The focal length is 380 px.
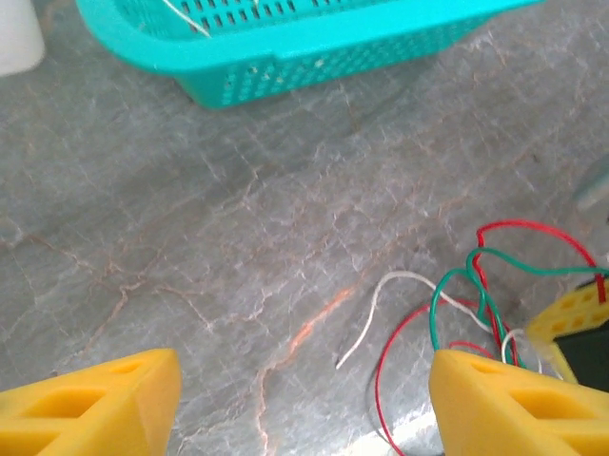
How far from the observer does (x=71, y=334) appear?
206mm

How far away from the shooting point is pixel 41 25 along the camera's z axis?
0.236 meters

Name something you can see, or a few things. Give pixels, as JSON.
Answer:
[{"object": "cables", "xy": [481, 286]}]

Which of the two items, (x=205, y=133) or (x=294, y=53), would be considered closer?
(x=294, y=53)

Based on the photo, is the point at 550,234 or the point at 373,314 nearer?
the point at 373,314

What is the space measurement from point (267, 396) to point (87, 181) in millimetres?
167

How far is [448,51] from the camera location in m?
0.285

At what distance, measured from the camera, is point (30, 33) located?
0.657ft

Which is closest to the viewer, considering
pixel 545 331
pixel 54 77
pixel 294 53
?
pixel 294 53

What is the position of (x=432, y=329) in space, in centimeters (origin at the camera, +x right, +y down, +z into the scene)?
(8.5, 6.4, 23.9)

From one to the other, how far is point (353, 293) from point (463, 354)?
0.152 m

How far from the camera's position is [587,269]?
0.842 feet

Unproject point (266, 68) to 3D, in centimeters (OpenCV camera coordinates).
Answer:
(-1.7, -8.1, 18.9)

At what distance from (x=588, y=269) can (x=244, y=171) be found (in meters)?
0.245

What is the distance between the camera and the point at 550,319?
21.4cm

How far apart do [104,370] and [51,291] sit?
164mm

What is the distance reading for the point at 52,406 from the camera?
0.229 feet

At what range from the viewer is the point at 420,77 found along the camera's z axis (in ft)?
0.906
